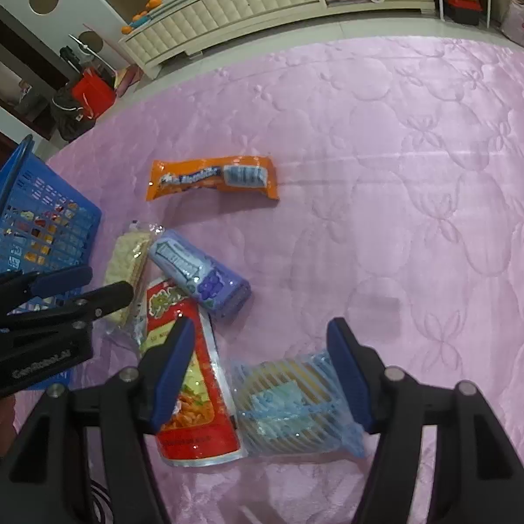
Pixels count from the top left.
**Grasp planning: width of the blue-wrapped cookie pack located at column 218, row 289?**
2.7 cm

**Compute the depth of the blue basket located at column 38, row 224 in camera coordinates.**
17.9 cm

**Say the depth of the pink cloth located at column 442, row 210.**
13.0 cm

